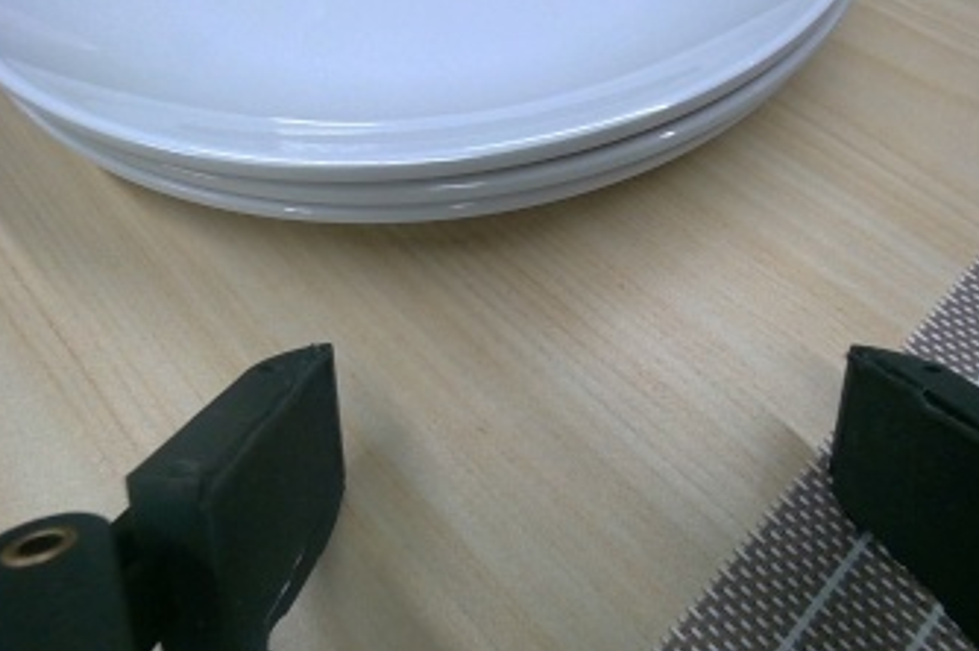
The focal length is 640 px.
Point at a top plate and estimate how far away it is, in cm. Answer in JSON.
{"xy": [376, 80], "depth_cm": 14.5}
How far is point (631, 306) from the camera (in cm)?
11.9
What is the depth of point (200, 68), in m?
0.144
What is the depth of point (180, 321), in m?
0.118
